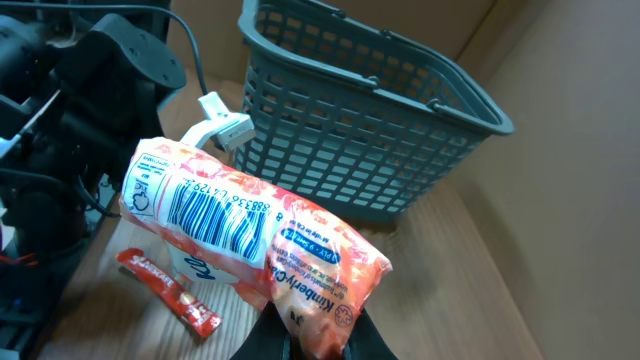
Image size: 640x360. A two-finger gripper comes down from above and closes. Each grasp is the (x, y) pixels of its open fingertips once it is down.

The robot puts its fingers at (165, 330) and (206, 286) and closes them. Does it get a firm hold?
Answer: Yes

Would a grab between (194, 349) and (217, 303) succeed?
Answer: No

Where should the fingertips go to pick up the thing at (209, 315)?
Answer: [[159, 307], [188, 284]]

